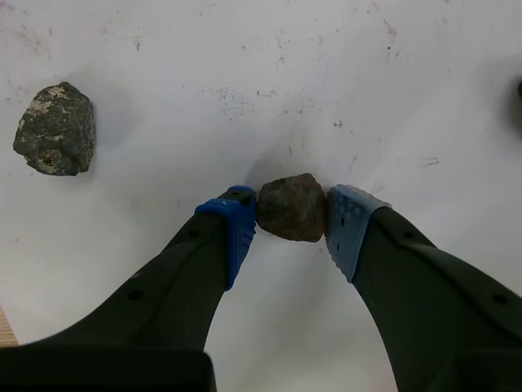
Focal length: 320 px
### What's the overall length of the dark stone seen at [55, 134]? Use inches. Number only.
1.1

